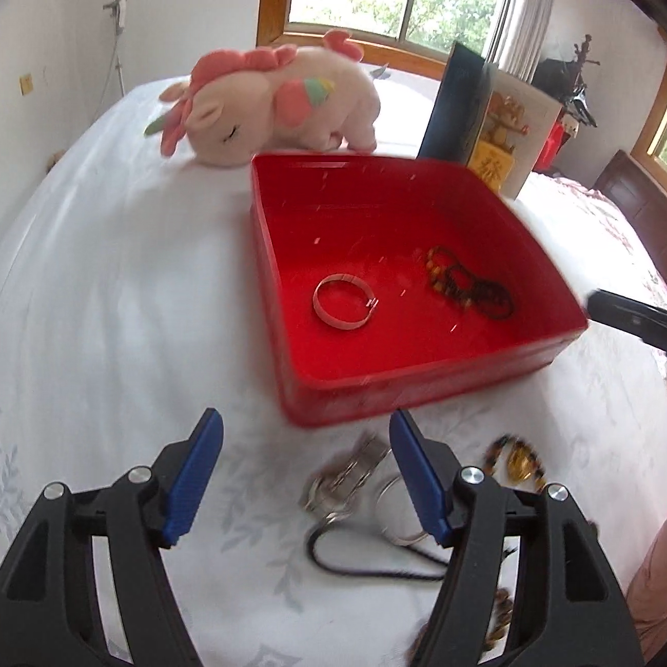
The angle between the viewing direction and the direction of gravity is 34 degrees.
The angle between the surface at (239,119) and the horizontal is 88 degrees.
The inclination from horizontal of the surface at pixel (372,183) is 86 degrees.
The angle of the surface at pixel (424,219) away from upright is 88 degrees.
